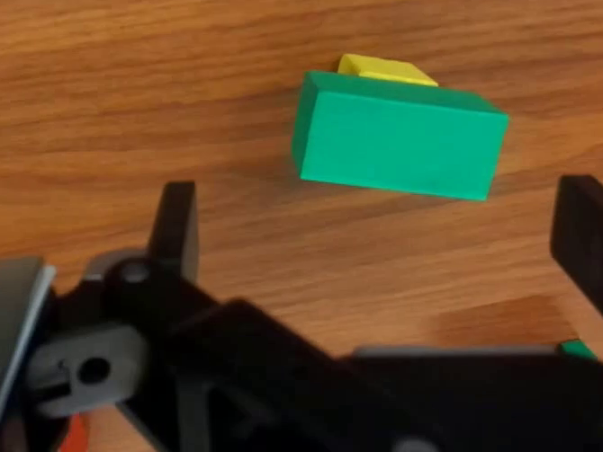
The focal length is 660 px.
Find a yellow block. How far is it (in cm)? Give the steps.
Location: (384, 68)
Edges: (338, 62), (429, 76)
Apparent span = sqrt((429 - 338)**2 + (76 - 62)**2) = 92 px
True span ~ 3.3 cm
Depth = focal length * true span / apparent span = 660 * 3.3 / 92 = 23.7 cm
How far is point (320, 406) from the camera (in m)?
0.075
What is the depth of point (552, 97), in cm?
26.3
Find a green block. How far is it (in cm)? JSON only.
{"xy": [401, 141], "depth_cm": 20.1}
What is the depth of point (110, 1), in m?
0.243
